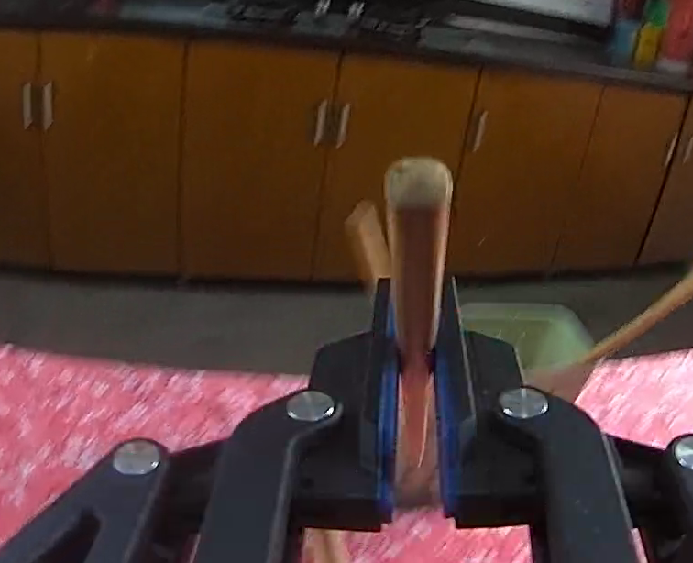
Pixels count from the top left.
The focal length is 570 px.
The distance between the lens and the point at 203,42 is 4 feet.
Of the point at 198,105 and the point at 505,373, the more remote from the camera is the point at 198,105.
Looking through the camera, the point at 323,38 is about 4 feet away.
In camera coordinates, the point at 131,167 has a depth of 4 feet.
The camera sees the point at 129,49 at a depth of 4 feet.
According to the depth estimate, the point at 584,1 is 6 feet from the camera.
